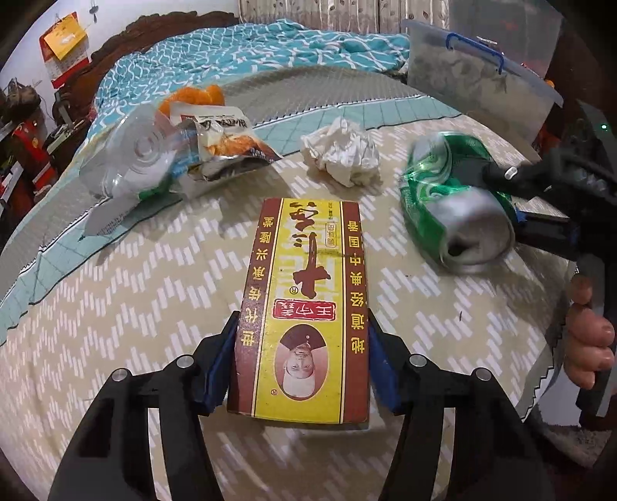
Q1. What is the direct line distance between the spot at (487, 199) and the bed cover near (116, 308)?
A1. ~25.6 cm

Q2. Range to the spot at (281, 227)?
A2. ~13.4 cm

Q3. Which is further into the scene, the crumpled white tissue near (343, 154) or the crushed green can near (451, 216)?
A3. the crumpled white tissue

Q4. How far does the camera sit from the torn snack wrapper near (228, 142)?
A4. ~15.8 cm

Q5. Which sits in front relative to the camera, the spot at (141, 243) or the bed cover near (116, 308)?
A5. the bed cover near (116, 308)

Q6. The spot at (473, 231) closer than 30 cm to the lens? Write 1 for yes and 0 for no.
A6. 1

